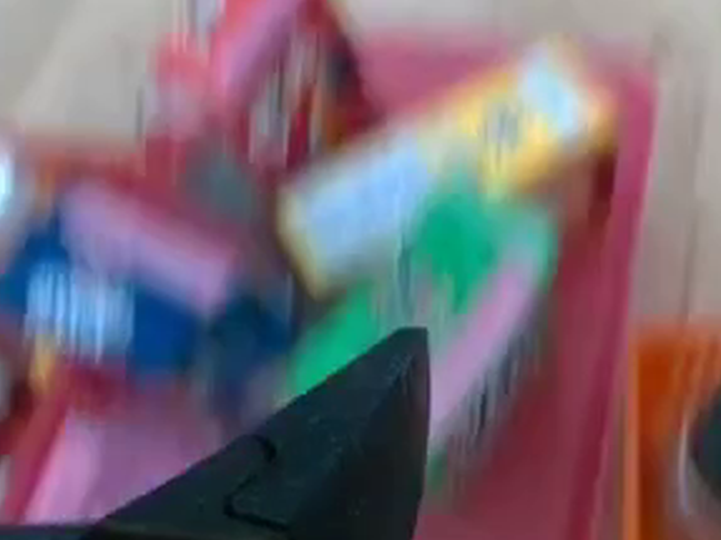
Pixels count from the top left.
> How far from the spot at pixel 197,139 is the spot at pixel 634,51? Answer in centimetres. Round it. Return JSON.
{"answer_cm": 22}
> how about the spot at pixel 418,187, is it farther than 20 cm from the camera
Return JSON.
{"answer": true}
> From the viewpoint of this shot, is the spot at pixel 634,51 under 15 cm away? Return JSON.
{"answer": false}
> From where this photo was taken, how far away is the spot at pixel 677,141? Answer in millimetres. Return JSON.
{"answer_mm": 344}
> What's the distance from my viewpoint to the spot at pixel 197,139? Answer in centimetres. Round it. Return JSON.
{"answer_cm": 25}
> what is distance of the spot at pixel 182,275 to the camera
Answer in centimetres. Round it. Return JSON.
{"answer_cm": 23}
